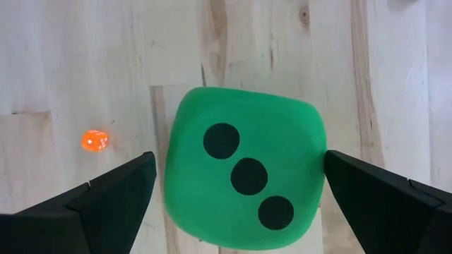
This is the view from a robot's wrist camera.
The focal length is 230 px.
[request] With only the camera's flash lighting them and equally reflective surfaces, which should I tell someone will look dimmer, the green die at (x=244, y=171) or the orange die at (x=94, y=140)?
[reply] the orange die
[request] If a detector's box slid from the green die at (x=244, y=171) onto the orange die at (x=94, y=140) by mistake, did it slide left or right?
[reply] left
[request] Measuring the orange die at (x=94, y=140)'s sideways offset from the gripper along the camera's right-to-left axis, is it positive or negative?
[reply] positive
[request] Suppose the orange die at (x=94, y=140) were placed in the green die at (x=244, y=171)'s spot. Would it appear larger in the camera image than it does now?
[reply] yes
